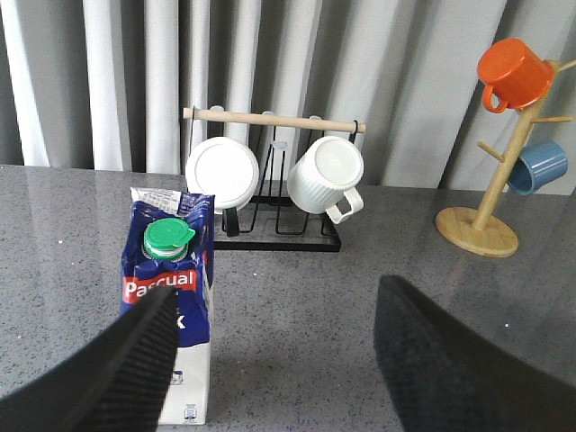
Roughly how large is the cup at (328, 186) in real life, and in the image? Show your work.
Real span: about 11.3 cm
Endpoints: (307, 212), (358, 150)
Span in the image = sqrt((358 - 307)^2 + (212 - 150)^2) = 80 px
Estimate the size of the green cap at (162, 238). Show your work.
Real span: about 3.2 cm
Endpoints: (144, 238), (191, 238)
Span in the image = 191 - 144 = 47 px
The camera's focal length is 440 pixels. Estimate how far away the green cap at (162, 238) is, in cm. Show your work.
Distance from the camera = focal length * real span / span in the image = 440 * 3.2 / 47 = 30.0 cm
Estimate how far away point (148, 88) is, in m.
0.695
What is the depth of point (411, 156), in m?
0.839
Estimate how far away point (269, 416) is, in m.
0.415
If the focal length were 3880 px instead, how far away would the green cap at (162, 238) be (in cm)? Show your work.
Distance from the camera = focal length * real span / span in the image = 3880 * 3.2 / 47 = 264.2 cm
